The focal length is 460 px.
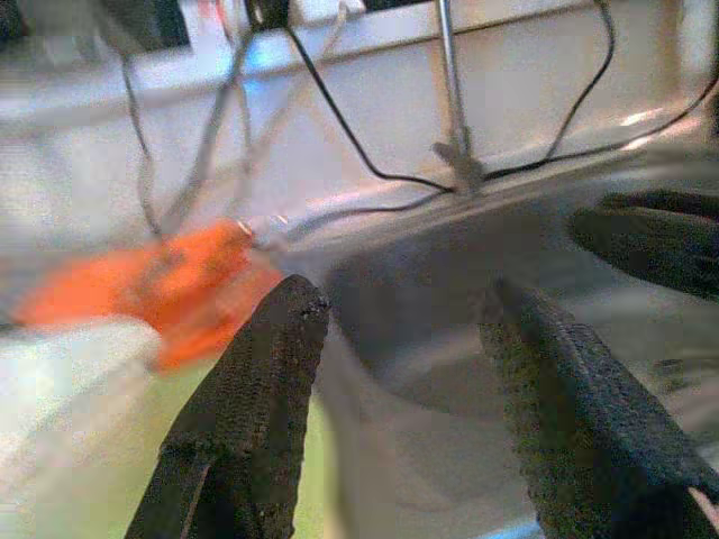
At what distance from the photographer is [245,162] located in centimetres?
53.0

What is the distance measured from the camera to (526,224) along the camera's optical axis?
558 mm

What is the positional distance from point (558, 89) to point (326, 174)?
1.144 feet

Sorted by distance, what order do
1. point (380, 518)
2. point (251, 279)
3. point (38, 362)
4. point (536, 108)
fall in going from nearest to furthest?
point (380, 518)
point (38, 362)
point (251, 279)
point (536, 108)

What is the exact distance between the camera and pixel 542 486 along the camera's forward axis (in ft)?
0.236

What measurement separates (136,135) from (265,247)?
0.188 meters

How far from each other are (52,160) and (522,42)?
586mm

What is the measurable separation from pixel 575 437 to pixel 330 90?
541mm

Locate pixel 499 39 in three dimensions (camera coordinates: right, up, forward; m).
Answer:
(0.175, 0.298, 0.583)

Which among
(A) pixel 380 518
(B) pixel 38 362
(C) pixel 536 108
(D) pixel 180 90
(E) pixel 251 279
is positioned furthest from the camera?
(C) pixel 536 108

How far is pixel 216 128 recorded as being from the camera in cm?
51.2

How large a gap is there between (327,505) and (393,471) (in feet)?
0.098

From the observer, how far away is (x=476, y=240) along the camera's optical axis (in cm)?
54.8

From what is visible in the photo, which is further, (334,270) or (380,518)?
(334,270)

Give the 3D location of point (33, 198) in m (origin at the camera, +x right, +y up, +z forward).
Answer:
(-0.364, 0.080, 0.497)

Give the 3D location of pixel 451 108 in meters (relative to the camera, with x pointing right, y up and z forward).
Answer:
(0.104, 0.194, 0.542)

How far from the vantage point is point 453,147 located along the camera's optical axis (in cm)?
55.7

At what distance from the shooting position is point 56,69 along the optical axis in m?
0.434

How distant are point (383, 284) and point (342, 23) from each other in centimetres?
29.0

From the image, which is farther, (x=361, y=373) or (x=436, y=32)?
(x=436, y=32)

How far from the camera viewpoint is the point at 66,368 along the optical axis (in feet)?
0.706

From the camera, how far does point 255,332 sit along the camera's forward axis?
3.04 inches

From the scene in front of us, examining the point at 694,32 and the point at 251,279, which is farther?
the point at 694,32
